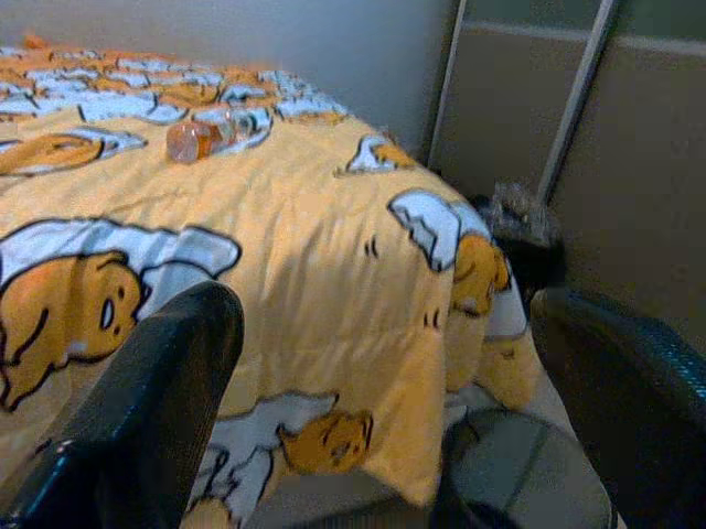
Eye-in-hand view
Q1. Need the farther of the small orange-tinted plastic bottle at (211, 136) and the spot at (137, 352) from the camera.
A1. the small orange-tinted plastic bottle at (211, 136)

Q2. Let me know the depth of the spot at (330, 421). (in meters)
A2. around 0.57 m

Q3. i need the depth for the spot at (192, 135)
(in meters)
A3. around 0.58 m

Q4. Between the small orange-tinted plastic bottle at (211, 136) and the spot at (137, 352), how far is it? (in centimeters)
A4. around 59 cm

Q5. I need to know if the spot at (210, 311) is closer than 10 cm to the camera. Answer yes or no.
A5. yes

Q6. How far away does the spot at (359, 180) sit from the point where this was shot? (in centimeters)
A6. around 59 cm

